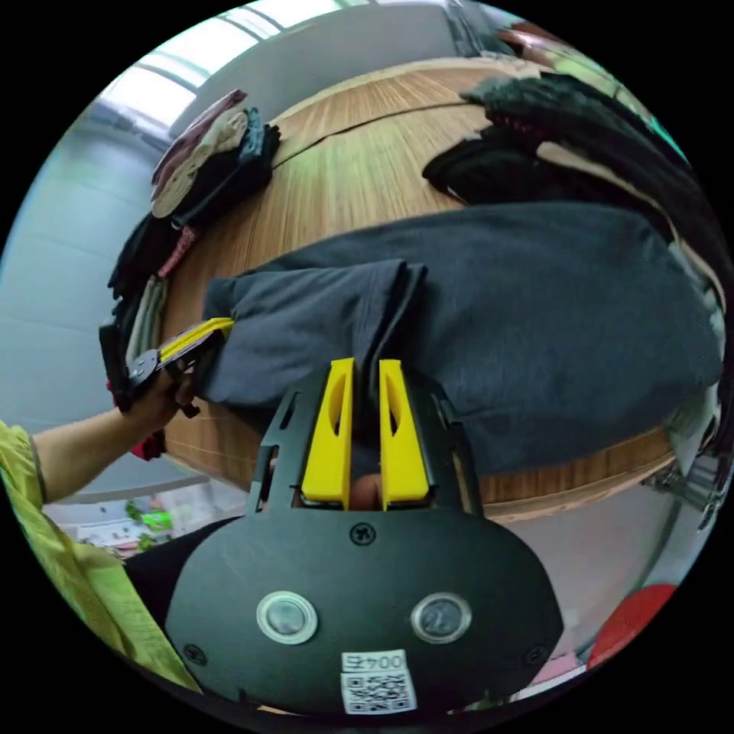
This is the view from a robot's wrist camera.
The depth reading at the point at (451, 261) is 0.187m.
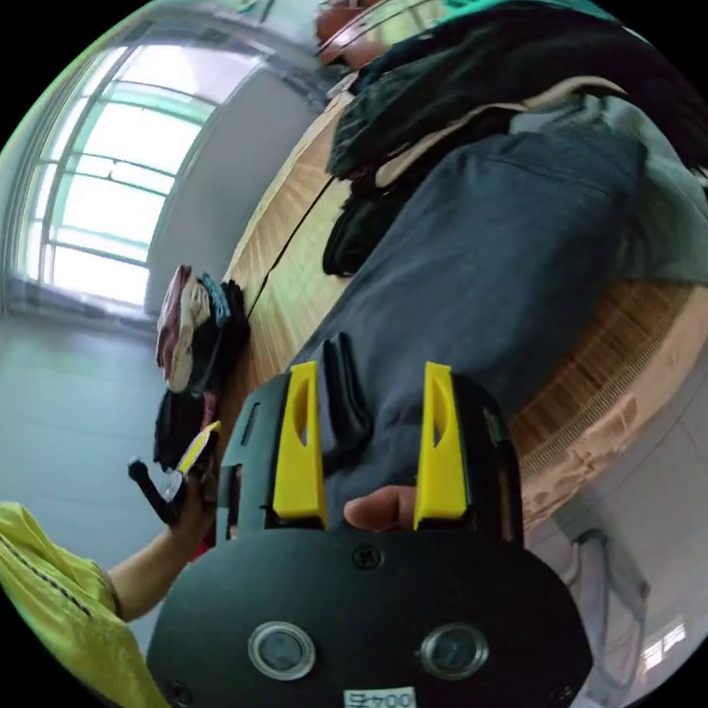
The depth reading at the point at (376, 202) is 0.356m.
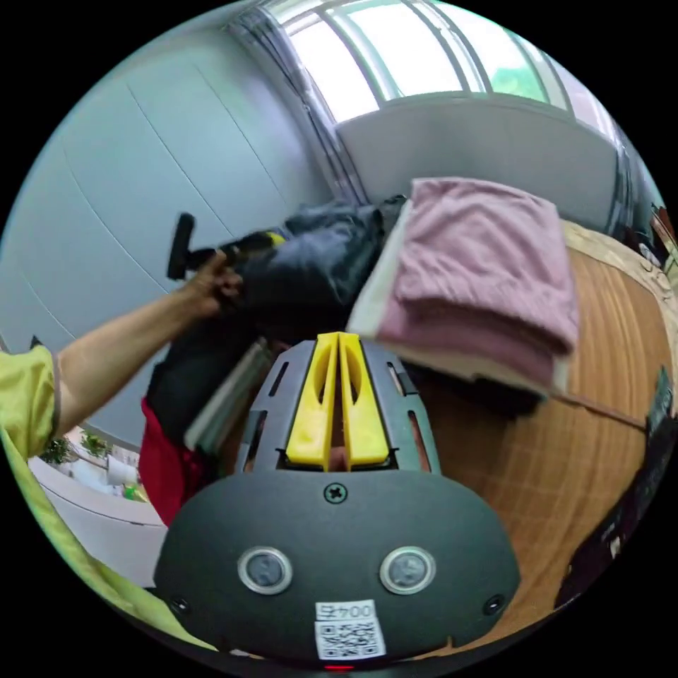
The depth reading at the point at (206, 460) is 0.435m.
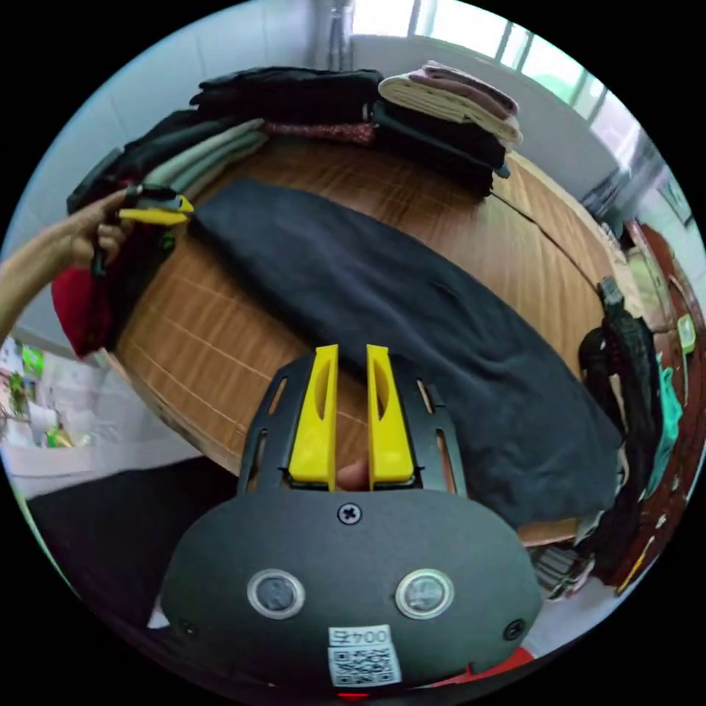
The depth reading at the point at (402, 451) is 0.066m.
